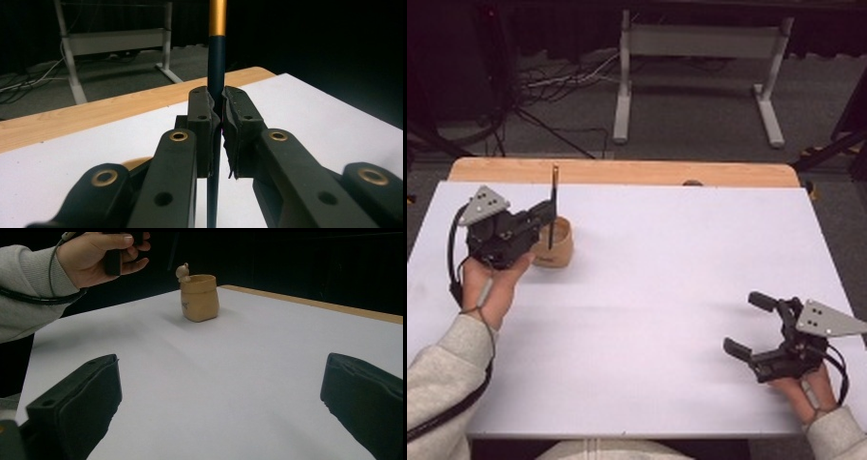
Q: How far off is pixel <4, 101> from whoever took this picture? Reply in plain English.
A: Around 135.3 cm.
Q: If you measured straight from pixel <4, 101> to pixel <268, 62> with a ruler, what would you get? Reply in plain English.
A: 168.3 cm
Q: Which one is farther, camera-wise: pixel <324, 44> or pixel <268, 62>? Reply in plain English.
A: Pixel <268, 62>, it's more distant.
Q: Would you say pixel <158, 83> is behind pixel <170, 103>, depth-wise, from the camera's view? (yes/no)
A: Yes
